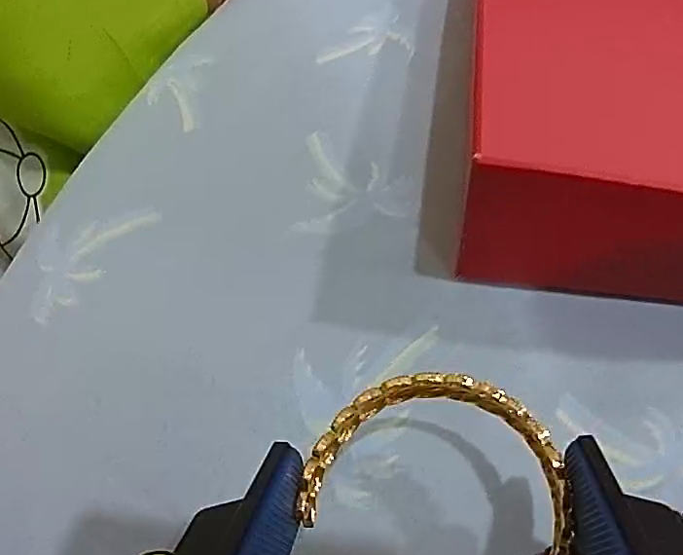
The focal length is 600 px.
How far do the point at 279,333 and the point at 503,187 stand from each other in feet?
0.243

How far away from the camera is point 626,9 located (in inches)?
10.59

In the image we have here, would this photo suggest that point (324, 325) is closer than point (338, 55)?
Yes

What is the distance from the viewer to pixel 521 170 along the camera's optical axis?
0.135m

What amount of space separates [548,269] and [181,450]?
4.46 inches

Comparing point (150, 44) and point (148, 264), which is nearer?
point (148, 264)

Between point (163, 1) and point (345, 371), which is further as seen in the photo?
point (163, 1)

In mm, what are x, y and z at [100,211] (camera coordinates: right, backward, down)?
(-86, -200, -23)

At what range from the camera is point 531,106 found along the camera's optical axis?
0.724ft

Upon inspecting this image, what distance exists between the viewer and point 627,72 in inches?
9.25

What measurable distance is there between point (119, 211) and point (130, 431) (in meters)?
0.081

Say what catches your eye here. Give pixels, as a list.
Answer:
- gold cuff bracelet (449, 519)

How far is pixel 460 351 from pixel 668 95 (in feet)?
0.531

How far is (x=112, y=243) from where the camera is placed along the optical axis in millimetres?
191

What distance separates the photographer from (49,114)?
22.6 cm

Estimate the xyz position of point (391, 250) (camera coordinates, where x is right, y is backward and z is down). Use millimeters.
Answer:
(15, -184, -8)

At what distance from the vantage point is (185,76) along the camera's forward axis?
241mm

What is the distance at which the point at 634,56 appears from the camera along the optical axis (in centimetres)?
24.3
